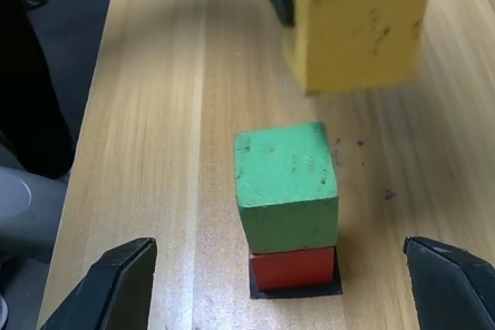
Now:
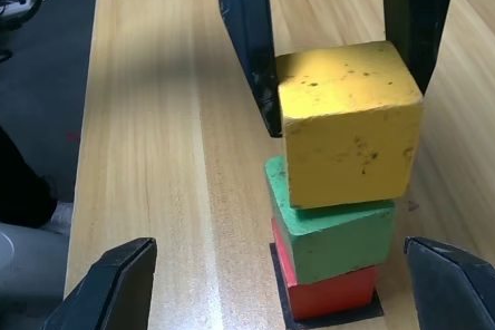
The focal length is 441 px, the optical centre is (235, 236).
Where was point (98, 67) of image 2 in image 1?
[113, 26]
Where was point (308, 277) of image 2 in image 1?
[266, 250]
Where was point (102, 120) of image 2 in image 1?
[110, 81]
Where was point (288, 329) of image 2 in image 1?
[251, 297]
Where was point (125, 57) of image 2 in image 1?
[140, 17]
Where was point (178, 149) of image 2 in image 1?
[178, 116]
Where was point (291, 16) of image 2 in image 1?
out of view
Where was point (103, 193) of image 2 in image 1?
[102, 152]
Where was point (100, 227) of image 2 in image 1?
[96, 185]
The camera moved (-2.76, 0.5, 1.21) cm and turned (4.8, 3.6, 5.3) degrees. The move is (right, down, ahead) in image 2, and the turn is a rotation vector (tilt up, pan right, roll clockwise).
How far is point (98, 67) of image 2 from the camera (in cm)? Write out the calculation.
In image 1: (113, 26)
Lens distortion: small
With the camera's turn undone = (113, 26) rotated by (-4.8, -3.6, -5.3) degrees = (70, 79)
Parallax in x = 70 - 98 = -28 px
Pixels from centre = 70 - 235 = -165 px
Depth = (focal length × move right - pixels from centre × move ahead) / parallax = (441 × (-2.76) - (-165) × 1.21) / (-28) = (-1217.16 - (-199.65)) / (-28) = -1017.51 / (-28) = 36.3 cm
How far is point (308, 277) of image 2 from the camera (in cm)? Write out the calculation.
In image 1: (266, 250)
Lens distortion: small
With the camera's turn undone = (266, 250) rotated by (-4.8, -3.6, -5.3) degrees = (241, 285)
Parallax in x = 241 - 308 = -67 px
Pixels from centre = 241 - 235 = 6 px
Depth = (focal length × move right - pixels from centre × move ahead) / parallax = (441 × (-2.76) - 6 × 1.21) / (-67) = (-1217.16 - 7.26) / (-67) = -1224.42 / (-67) = 18.3 cm
